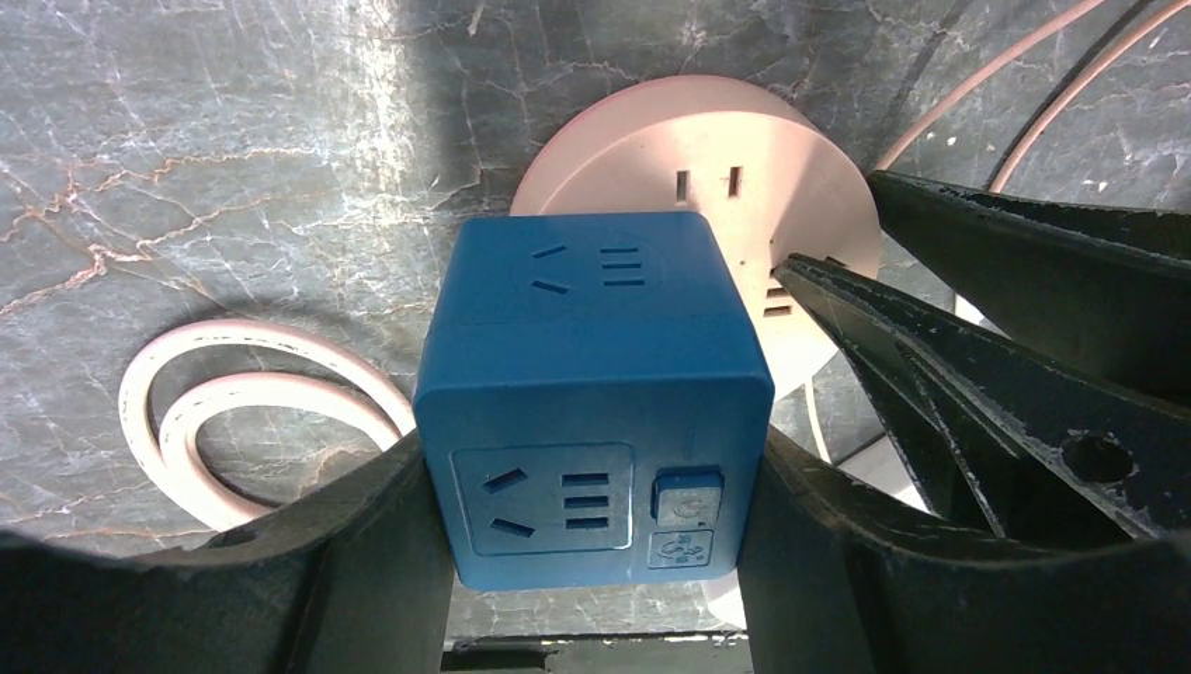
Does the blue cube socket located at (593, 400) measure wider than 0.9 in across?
yes

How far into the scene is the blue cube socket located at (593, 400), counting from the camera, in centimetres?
9.7 cm

